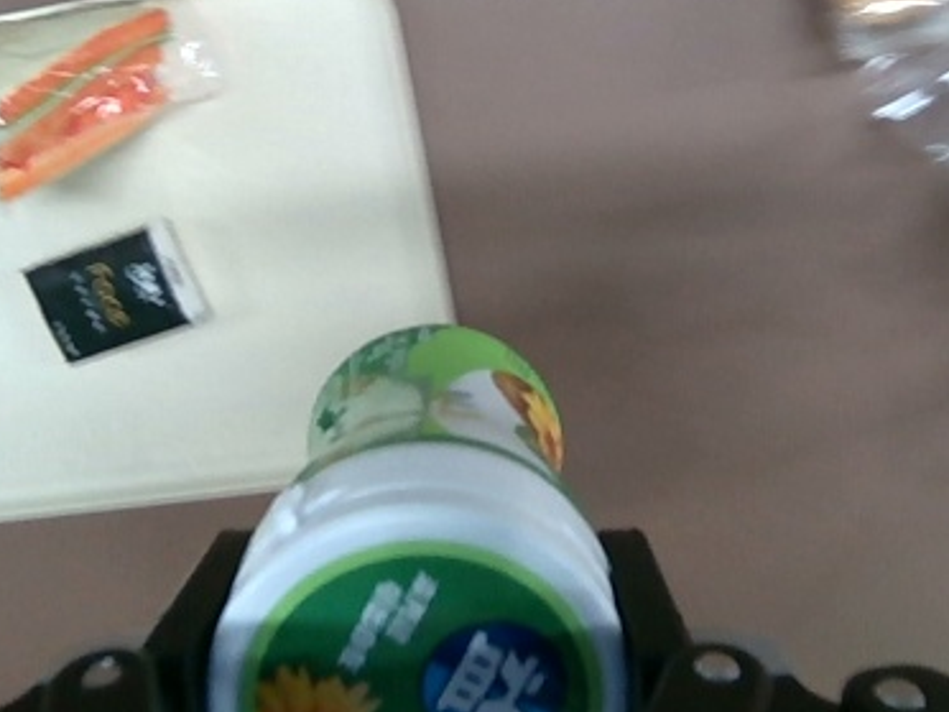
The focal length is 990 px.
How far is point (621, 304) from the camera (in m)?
0.50
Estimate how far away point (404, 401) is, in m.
0.16
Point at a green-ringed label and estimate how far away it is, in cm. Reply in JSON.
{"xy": [419, 685], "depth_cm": 12.1}
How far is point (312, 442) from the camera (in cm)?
16.8
